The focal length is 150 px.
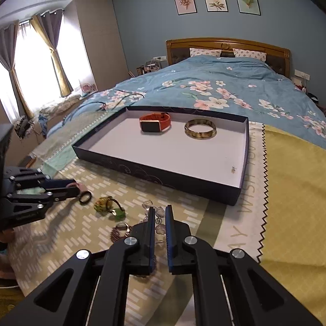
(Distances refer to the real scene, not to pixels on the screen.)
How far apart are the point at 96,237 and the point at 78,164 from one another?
16.9cm

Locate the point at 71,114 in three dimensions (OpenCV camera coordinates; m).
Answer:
(-0.638, -0.350, 0.909)

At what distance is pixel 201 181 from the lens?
16.1 cm

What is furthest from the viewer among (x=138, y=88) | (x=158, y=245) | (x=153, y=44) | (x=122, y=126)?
(x=153, y=44)

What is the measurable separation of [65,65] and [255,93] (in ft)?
8.673

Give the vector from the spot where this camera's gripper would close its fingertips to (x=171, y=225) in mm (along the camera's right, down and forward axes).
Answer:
(8, -8, -38)

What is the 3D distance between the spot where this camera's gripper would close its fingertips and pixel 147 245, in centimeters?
5.5

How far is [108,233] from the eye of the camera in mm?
157

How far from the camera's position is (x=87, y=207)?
19.1 centimetres

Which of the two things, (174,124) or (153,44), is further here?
(153,44)

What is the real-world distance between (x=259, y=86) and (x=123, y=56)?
2.543m

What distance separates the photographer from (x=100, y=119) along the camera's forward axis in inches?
16.63

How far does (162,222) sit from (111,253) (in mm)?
86

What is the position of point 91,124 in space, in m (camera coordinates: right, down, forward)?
(-0.208, -0.116, 0.410)

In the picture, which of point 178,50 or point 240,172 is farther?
point 178,50

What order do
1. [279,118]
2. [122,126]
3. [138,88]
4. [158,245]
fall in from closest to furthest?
[158,245], [122,126], [279,118], [138,88]

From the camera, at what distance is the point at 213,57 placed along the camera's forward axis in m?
1.531

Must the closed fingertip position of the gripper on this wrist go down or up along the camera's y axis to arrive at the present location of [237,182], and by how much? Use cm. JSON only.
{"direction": "up", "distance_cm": 2.1}

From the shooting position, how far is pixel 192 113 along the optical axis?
31.1 cm

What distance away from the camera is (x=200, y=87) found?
26.61 inches

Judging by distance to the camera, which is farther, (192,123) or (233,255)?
(192,123)

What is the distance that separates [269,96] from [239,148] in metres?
0.790

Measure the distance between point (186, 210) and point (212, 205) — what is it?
0.031 meters

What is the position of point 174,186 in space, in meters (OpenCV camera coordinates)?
(0.014, 0.029, 0.191)

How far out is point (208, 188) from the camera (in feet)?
0.532

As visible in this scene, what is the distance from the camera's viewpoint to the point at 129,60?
2.434 meters

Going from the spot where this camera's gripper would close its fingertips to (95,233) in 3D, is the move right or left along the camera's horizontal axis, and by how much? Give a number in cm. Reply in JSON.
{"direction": "left", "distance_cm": 8.0}
